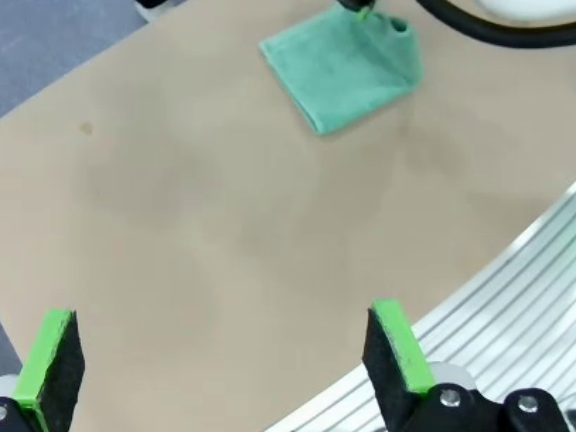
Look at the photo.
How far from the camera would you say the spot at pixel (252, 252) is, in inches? 27.2
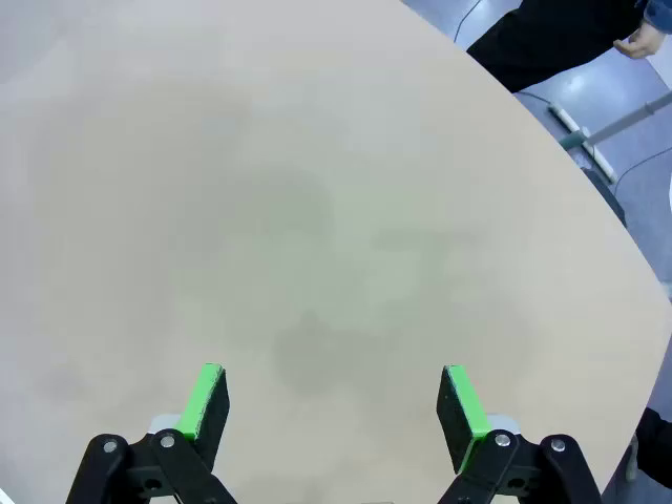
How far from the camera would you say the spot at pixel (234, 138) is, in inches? 10.6
